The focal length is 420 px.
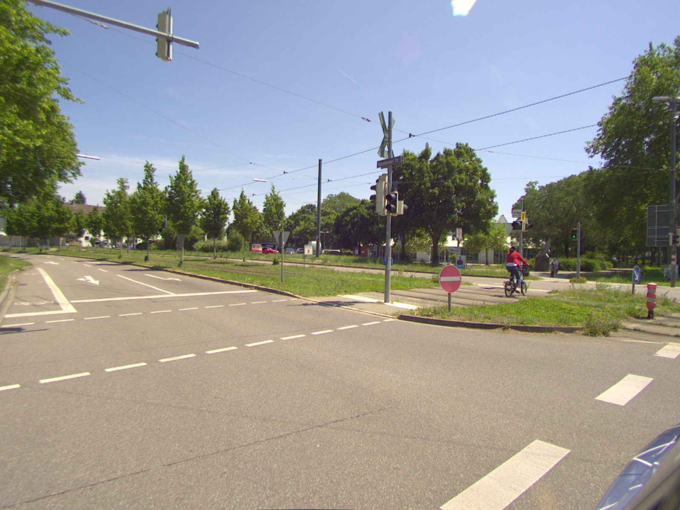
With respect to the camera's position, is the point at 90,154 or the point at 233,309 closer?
the point at 233,309

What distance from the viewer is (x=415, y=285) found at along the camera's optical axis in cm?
1769

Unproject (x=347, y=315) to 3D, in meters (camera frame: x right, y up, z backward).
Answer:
(0.16, -1.31, -9.54)

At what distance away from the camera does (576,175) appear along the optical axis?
70.1 metres

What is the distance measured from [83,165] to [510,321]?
139 feet

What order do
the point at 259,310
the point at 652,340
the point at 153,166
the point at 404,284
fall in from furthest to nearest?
1. the point at 153,166
2. the point at 404,284
3. the point at 259,310
4. the point at 652,340

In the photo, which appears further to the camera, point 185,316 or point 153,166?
point 153,166

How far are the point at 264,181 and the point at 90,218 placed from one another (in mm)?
39608

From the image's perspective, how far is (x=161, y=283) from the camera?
1724 cm

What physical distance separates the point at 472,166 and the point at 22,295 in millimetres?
41218

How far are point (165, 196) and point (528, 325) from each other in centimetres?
2298

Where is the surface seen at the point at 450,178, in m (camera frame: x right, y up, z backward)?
(10.66, 7.17, -41.95)

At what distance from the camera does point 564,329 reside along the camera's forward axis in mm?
8242

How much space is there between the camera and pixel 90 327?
25.0ft

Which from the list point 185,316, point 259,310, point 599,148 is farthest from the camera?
point 599,148

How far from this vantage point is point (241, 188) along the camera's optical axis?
128 feet

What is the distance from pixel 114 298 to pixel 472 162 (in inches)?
1589

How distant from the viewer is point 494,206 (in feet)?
139

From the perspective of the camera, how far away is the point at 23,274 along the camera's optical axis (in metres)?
20.7

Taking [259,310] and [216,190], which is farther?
[216,190]

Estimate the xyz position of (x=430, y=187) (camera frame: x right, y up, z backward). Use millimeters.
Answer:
(8796, 6403, -42122)

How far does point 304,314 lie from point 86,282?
12.6 meters

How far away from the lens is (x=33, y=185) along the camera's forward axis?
40893 millimetres
